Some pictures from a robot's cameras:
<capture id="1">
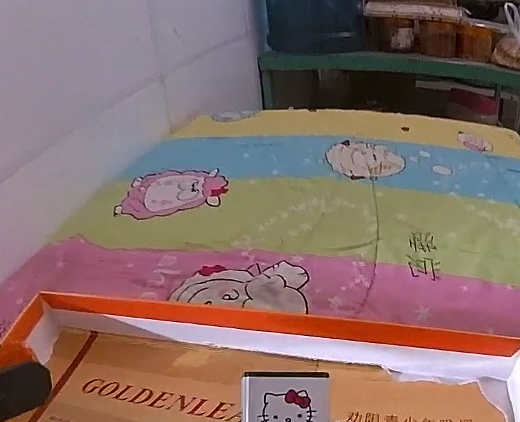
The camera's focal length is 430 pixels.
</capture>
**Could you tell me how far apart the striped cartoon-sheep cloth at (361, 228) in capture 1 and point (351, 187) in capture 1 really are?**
Around 2.9 inches, point to point.

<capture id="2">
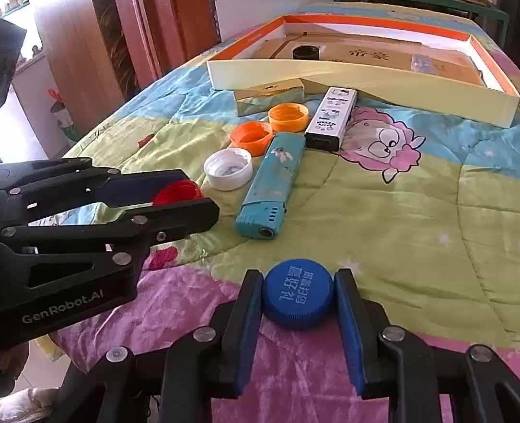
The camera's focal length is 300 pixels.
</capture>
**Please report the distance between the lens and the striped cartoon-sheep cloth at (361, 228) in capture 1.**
Close to 13.4 inches.

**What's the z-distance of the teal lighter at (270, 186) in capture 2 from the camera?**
Its depth is about 6.4 inches.

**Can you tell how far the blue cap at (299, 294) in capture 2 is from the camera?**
4.3 inches.

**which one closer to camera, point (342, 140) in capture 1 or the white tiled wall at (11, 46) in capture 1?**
The white tiled wall at (11, 46) in capture 1 is nearer the lens.

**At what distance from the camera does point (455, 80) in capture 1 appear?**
Close to 69.1 inches.

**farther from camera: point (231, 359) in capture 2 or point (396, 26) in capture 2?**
Point (396, 26) in capture 2 is the farther one.

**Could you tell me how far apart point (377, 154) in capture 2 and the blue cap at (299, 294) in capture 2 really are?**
The distance is about 4.8 inches.

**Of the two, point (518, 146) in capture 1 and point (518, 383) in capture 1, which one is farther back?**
It would be point (518, 146) in capture 1.

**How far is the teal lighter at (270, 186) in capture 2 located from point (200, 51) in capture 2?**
Estimated: 14.8 inches.

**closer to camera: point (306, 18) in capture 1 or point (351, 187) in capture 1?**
Going with point (351, 187) in capture 1.

